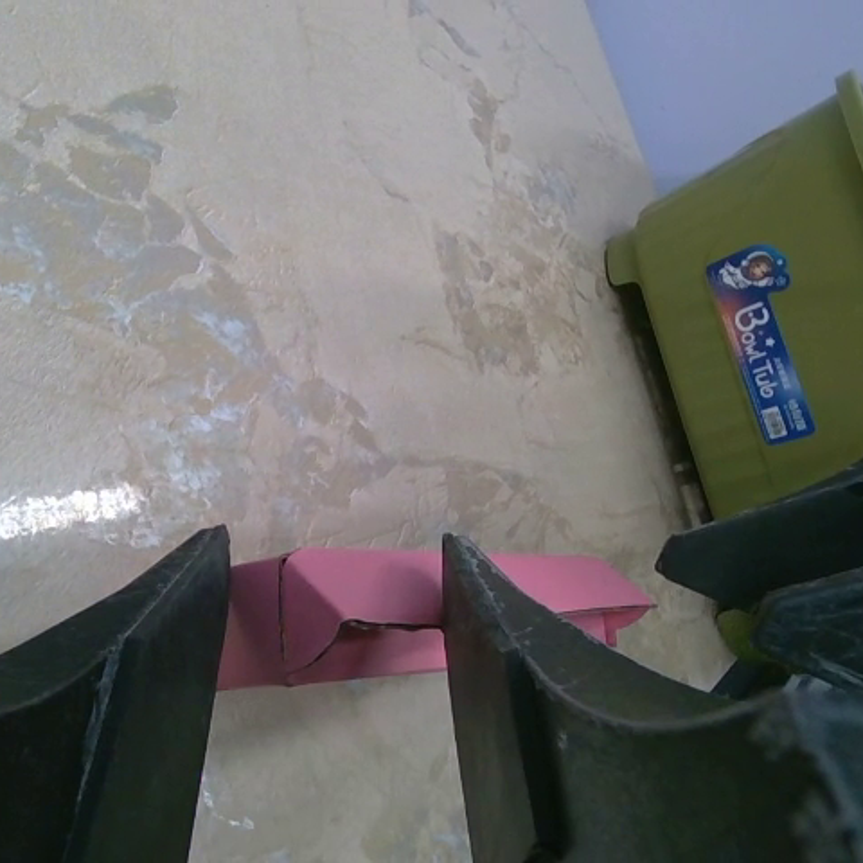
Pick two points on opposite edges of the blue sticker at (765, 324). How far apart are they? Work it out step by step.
True span: about 11.9 cm
Endpoints: (740, 252), (804, 435)
Span in pixels = sqrt((804 - 740)^2 + (435 - 252)^2) = 194 px
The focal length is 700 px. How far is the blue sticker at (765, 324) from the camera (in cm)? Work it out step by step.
Depth = focal length * true span / span in pixels = 700 * 11.9 / 194 = 42.9 cm
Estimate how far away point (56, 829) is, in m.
0.065
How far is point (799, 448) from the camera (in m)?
0.417
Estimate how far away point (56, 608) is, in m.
0.181
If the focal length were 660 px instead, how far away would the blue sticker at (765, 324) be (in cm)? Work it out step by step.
Depth = focal length * true span / span in pixels = 660 * 11.9 / 194 = 40.5 cm
